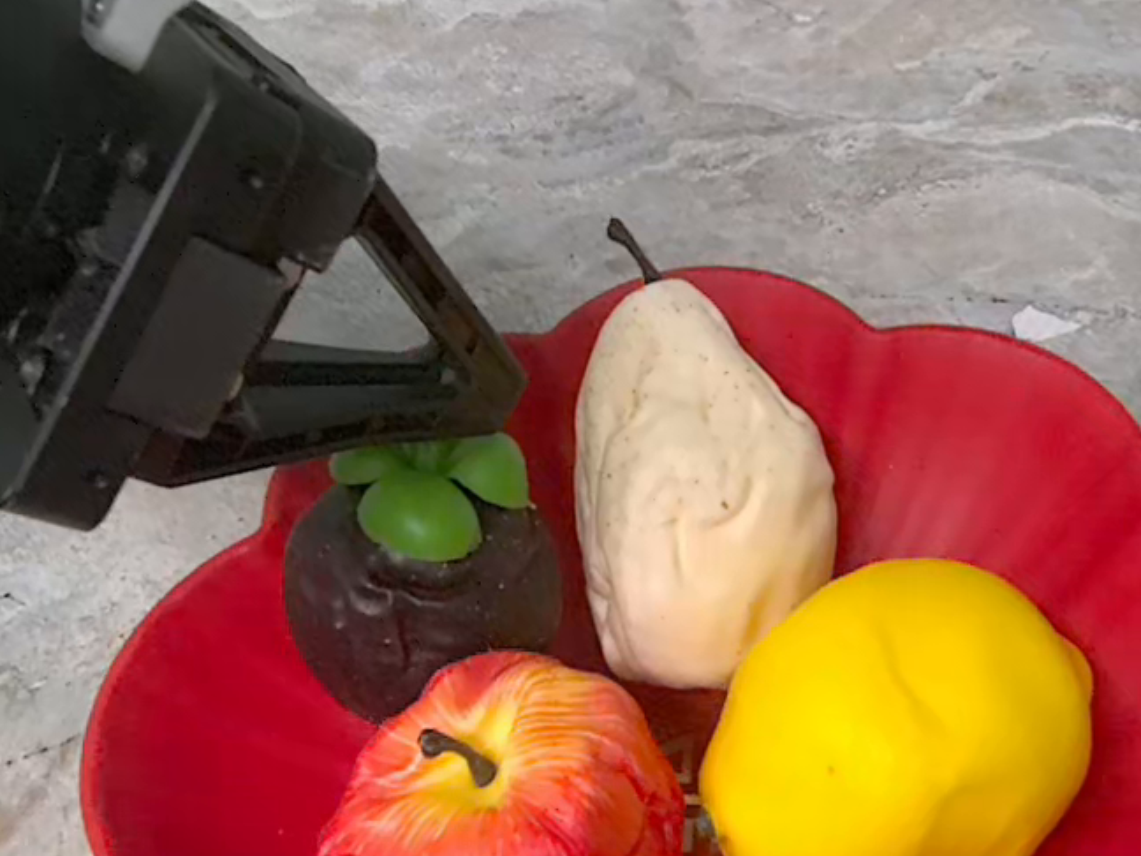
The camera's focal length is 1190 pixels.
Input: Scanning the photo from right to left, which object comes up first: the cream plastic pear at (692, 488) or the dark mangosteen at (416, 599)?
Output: The cream plastic pear.
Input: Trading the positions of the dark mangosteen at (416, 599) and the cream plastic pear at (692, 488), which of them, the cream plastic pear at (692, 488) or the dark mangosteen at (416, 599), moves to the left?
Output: The cream plastic pear.
